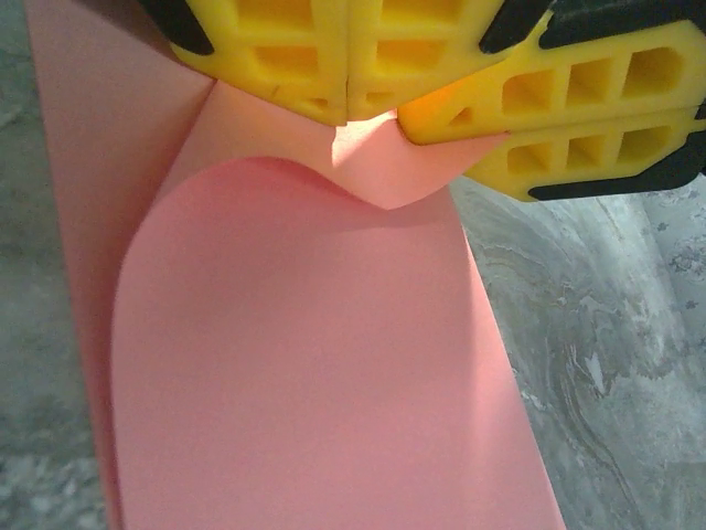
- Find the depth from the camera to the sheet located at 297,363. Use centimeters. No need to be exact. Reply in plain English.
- Estimated at 7 centimetres.
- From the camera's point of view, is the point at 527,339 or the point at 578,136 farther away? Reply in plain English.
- The point at 527,339 is the more distant one.
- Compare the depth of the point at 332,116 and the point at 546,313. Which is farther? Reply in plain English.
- the point at 546,313
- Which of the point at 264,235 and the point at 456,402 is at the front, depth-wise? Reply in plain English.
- The point at 264,235 is closer to the camera.
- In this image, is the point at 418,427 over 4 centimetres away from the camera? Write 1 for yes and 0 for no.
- 1
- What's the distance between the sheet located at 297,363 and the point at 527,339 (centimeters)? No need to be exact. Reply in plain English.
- About 10 centimetres apart.
